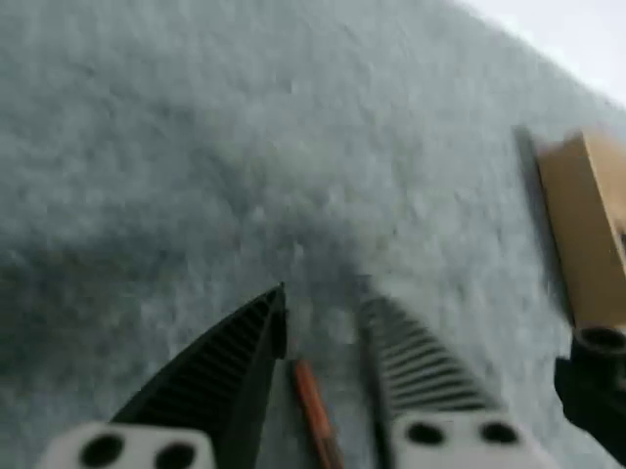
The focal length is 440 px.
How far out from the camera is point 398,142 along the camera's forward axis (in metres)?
0.289

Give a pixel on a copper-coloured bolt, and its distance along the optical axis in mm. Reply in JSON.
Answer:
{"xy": [313, 406], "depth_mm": 177}

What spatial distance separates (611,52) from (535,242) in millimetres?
257

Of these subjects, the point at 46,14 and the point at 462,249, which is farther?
the point at 462,249

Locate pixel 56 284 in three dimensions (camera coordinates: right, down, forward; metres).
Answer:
(-0.089, 0.018, 0.155)

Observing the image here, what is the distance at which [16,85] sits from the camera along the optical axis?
0.180 meters

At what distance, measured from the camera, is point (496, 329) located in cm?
25.6

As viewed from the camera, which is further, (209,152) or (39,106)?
(209,152)

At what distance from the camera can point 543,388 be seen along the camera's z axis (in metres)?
0.255

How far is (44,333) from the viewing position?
147 millimetres

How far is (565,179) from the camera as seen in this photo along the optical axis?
34.0 cm

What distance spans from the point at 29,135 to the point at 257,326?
128 millimetres

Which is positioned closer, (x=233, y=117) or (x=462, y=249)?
(x=233, y=117)

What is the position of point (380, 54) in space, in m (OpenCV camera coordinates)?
(0.050, -0.133, 0.325)

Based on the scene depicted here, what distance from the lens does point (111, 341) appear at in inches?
6.13

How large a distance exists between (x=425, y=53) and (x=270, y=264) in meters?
0.252

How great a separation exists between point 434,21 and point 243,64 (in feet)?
0.737

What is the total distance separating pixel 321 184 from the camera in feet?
0.782
